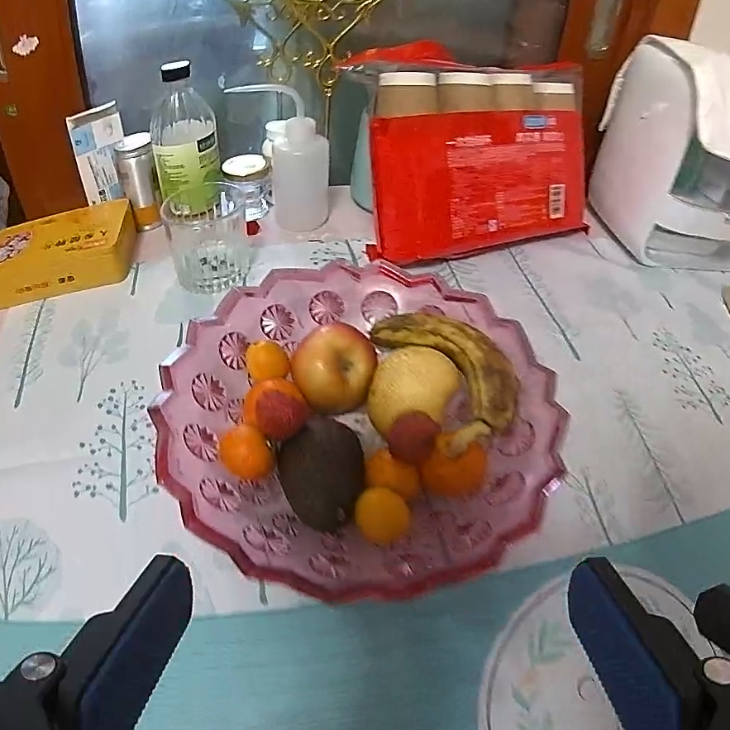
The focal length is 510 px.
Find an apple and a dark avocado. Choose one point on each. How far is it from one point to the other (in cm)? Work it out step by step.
Apple: at (333, 366), depth ≈ 35.5 cm
Dark avocado: at (319, 466), depth ≈ 30.9 cm
Gap across the image ≈ 6.7 cm
Depth gap = 35.5 − 30.9 = 4.6 cm
Distance = √(gap across the image² + depth gap²) = √(6.7² + 4.6²) = 8.1 cm
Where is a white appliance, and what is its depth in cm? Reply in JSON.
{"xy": [705, 150], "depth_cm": 38.6}
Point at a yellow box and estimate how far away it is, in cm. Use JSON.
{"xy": [71, 250], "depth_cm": 43.7}
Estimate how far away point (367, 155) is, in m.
0.523
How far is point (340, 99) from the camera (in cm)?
53.8
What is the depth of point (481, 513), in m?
0.316
